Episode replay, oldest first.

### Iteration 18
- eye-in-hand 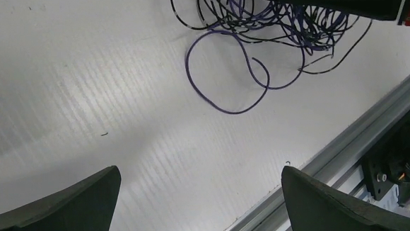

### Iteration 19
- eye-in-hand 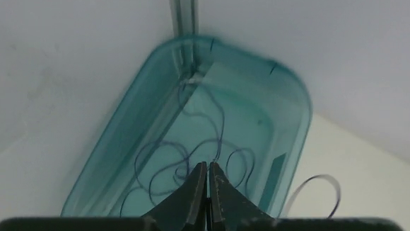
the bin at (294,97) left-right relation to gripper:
right
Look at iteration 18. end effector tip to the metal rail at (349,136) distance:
26 cm
